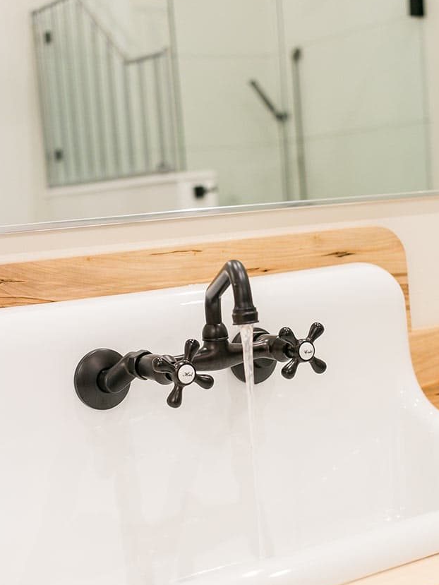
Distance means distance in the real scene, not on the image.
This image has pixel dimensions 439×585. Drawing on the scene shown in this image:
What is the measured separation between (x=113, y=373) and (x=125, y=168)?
292mm

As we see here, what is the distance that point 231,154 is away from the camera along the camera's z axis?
49.7 inches

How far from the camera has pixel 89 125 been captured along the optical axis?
1.17m

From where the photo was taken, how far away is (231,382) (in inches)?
44.7

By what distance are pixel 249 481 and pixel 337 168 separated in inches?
18.8

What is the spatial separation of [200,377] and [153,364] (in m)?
0.05

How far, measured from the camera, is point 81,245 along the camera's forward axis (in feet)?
3.83

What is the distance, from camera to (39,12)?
1.14 meters

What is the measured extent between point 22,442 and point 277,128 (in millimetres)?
563

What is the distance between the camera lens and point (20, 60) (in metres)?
1.13

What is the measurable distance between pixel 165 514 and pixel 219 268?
327 mm

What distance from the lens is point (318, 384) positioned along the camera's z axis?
121 cm

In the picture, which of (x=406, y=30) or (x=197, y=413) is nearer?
(x=197, y=413)

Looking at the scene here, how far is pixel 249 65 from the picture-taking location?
1280 mm

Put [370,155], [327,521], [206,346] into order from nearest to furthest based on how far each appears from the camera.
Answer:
[206,346], [327,521], [370,155]

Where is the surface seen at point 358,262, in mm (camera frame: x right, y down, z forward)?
(194, -42, 1325)

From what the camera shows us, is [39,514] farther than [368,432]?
No

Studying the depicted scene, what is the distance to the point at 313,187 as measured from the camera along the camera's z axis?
1333 mm

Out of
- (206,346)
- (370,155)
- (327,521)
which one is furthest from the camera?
(370,155)

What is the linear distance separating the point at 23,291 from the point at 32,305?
0.03 meters

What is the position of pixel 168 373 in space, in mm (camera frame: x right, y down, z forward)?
(-50, 79, 925)

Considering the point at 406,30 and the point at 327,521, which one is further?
the point at 406,30

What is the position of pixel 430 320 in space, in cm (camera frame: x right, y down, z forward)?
(31, 4, 142)
